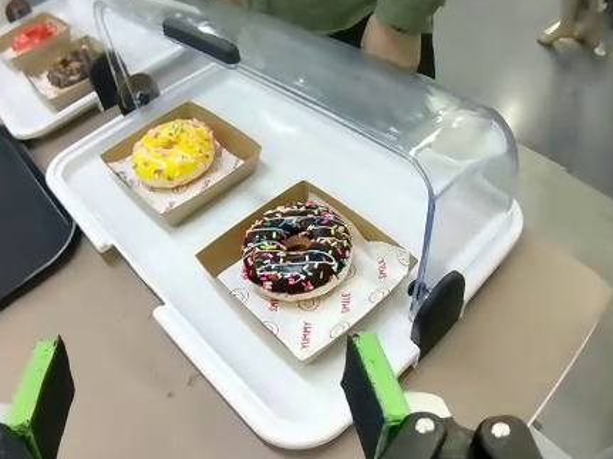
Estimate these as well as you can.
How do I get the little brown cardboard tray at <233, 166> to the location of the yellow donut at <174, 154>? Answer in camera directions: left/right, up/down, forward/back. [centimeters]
Left 6.0cm, up 1.2cm, back 2.4cm.

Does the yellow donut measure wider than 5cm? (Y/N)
Y.

